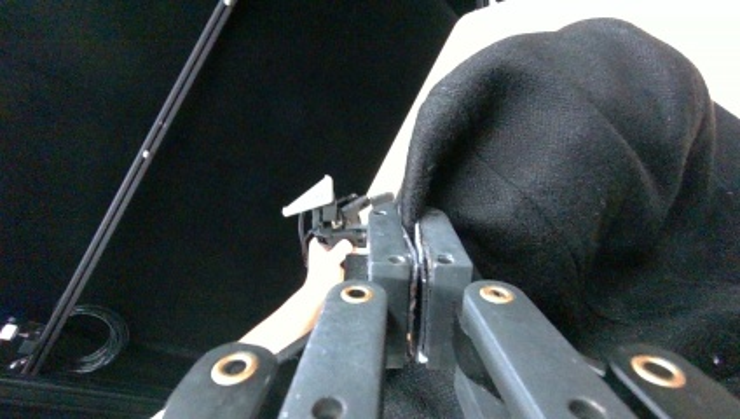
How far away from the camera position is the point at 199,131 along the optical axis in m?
1.278

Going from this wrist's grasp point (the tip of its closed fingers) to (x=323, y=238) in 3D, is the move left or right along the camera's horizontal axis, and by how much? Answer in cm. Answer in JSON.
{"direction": "left", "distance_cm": 7.6}

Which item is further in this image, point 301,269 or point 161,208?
point 301,269

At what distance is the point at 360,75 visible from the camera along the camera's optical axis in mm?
1468

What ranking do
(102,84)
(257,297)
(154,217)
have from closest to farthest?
(102,84), (154,217), (257,297)

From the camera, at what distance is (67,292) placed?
1190 millimetres

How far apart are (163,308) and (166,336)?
122mm

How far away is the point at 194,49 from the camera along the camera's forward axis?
1182 mm

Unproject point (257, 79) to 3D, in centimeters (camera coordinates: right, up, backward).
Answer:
(-38.6, 45.6, -131.3)

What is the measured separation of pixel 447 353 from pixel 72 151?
141.5 centimetres

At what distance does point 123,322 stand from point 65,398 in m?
0.270

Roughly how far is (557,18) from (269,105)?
102.2cm

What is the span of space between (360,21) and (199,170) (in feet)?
2.623

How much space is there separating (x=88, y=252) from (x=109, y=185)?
218 millimetres

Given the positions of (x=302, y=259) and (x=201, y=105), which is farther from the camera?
(x=302, y=259)

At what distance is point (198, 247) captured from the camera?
138.7cm

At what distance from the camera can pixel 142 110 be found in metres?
1.184

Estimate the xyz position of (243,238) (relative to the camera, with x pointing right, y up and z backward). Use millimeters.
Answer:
(-478, -106, -1449)

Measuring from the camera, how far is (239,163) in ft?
4.479

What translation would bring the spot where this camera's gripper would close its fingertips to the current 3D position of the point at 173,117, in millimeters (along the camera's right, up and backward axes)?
(-628, 303, -1085)

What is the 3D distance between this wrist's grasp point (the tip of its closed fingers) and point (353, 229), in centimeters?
46.0

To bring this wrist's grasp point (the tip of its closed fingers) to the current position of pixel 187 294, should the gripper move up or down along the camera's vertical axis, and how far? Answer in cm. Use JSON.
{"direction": "down", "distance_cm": 30.7}

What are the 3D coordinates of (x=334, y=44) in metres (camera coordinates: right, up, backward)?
(-0.126, 0.612, -1.394)

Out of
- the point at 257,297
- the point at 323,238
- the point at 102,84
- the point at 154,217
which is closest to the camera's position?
the point at 323,238

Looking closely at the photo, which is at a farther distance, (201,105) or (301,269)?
(301,269)

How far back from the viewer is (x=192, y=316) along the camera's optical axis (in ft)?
4.782

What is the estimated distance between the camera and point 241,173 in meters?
1.378
